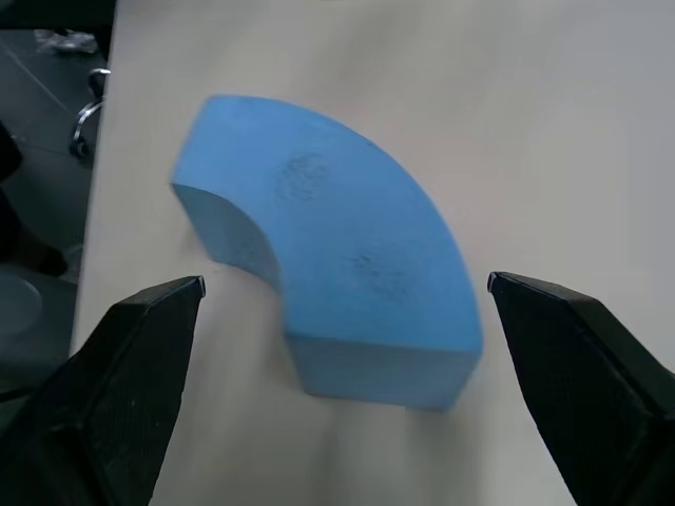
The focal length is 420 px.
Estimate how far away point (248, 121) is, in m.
0.135
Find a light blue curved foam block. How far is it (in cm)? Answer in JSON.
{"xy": [338, 242], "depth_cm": 10.9}
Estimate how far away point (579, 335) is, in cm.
6.9
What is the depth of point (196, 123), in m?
0.136
